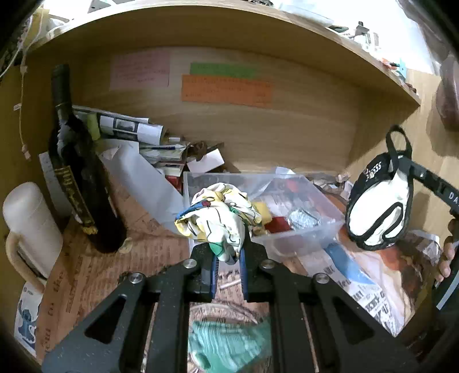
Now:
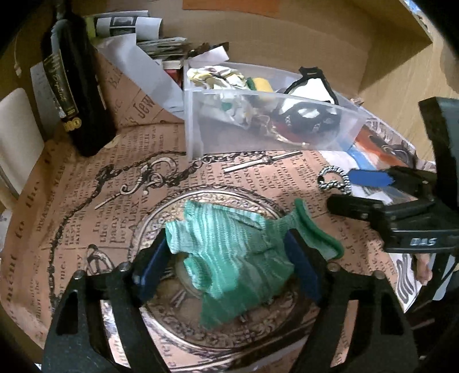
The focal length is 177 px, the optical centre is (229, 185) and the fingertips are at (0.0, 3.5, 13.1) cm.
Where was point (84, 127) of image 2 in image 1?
[100, 232]
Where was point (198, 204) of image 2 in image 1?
[200, 324]
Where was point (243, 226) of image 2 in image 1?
[228, 336]
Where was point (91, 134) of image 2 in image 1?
[106, 238]
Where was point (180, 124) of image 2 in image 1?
[183, 238]
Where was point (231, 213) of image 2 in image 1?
[222, 328]
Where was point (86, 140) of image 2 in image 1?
[101, 241]
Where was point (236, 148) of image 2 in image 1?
[229, 269]
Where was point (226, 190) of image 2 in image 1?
[221, 304]
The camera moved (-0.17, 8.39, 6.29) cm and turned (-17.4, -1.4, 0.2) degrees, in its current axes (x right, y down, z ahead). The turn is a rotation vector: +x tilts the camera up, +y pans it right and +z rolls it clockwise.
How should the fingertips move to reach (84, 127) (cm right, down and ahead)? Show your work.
In image 1: (100, 232)
Lens distortion: too large to triangulate
Estimated depth ≈ 16.4 cm
Right of the camera ≈ -19.1 cm
Down from the camera ≈ -7.7 cm
Offset = (right, down, depth) - fingertips = (-19.1, -7.7, 16.4) - (0.0, 3.5, 13.1) = (-19.1, -11.2, 3.3) cm
Would closing now pinch that exact spot? no
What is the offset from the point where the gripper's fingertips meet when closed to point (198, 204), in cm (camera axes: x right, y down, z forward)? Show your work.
In image 1: (200, 324)
Lens distortion: too large to triangulate
Estimated depth ≈ 11.6 cm
Right of the camera = (x - centre x) × depth / focal length = (198 - 229) × 11.6 / 177 = -2.0 cm
Down from the camera = (y - centre y) × depth / focal length = (204 - 185) × 11.6 / 177 = 1.2 cm
Offset = (right, down, depth) - fingertips = (-2.0, 1.2, 11.6) - (0.0, 3.5, 13.1) = (-2.0, -2.3, -1.5) cm
Would closing now pinch that exact spot? no
